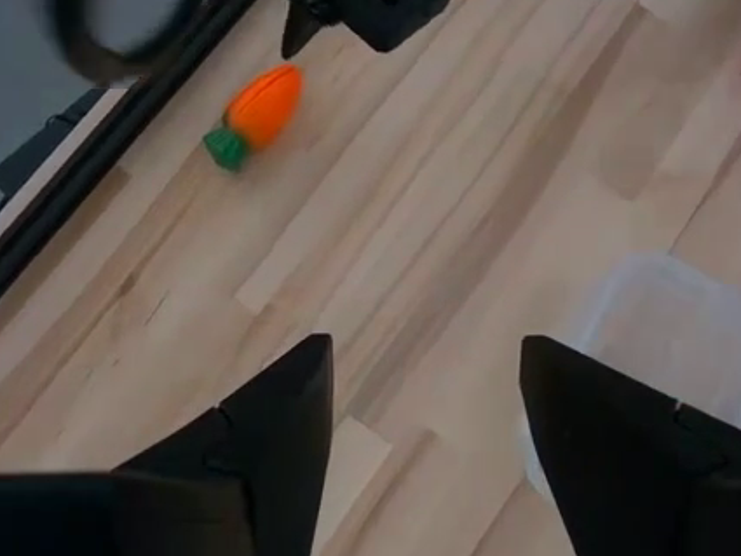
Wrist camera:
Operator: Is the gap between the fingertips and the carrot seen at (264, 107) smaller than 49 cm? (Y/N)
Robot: Y
